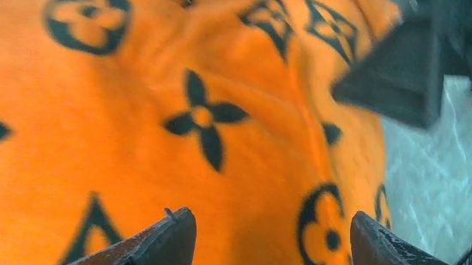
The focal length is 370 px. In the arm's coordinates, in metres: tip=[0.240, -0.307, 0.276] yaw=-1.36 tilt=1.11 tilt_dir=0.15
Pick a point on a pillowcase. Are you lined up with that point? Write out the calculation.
Pillowcase: at (182, 136)
Going straight down, the gripper lands at: (262, 226)
Gap right in the picture ≈ -0.046 m
Gap up in the picture ≈ 0.048 m
Picture right, in the arm's axes = (cos(yaw), sin(yaw)) = (cos(-1.36), sin(-1.36)) = (0.209, -0.978)
Picture up, in the arm's axes = (-sin(yaw), cos(yaw)) = (0.978, 0.209)
Move = gap right × picture right + gap up × picture up = -0.046 × (0.209, -0.978) + 0.048 × (0.978, 0.209) = (0.037, 0.055) m
New position = tip + move = (0.240, -0.307) + (0.037, 0.055) = (0.277, -0.252) m
Distance to move = √(0.037² + 0.055²) = 0.066 m
Lined up (within 0.02 m)? 0.066 ≥ 0.02, so no
